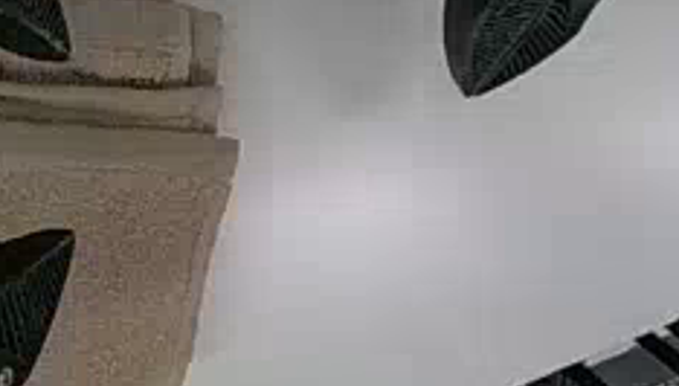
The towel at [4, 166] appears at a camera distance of 20.5 centimeters.
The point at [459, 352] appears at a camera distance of 48.0 centimeters.
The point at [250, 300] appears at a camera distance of 35.5 centimeters.
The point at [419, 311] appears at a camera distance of 43.2 centimeters.
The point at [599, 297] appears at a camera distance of 53.7 centimeters.
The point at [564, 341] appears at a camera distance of 54.5 centimeters.
